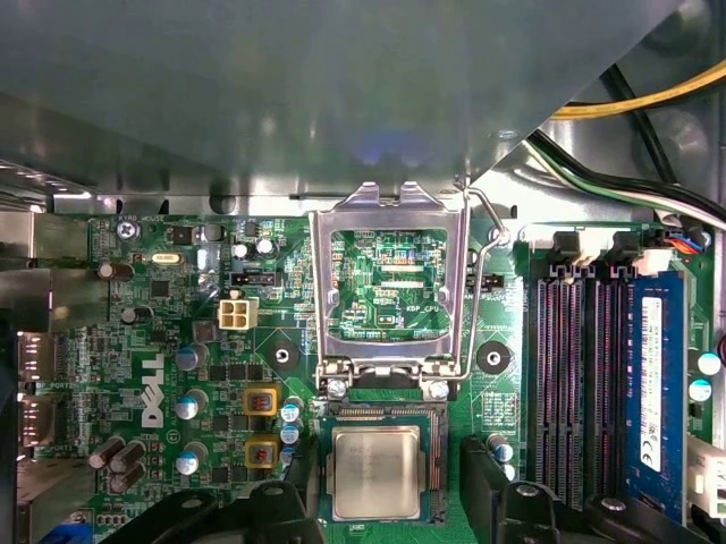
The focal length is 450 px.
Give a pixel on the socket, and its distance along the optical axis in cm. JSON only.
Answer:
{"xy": [381, 415], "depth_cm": 15.5}

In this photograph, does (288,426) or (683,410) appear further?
(288,426)

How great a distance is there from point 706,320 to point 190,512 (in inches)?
7.05

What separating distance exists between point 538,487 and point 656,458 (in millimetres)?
56

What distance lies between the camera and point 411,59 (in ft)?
0.205

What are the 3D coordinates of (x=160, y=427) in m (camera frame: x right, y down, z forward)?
(-0.073, 0.054, 0.160)

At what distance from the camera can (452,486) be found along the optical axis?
0.523ft

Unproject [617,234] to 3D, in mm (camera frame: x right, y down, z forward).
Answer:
(82, -14, 144)

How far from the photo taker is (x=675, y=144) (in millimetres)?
173

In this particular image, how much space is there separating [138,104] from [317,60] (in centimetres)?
3.8

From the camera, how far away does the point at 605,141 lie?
17.2cm

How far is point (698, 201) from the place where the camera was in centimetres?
15.4

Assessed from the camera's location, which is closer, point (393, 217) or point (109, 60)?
point (109, 60)

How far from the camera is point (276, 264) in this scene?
0.525 ft

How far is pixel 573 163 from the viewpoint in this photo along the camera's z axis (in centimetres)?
15.2

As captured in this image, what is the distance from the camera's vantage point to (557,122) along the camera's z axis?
0.562 ft

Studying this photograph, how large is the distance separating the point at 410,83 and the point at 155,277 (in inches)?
4.94

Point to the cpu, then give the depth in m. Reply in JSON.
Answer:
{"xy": [377, 473], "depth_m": 0.154}

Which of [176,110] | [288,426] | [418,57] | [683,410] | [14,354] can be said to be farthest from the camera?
[288,426]
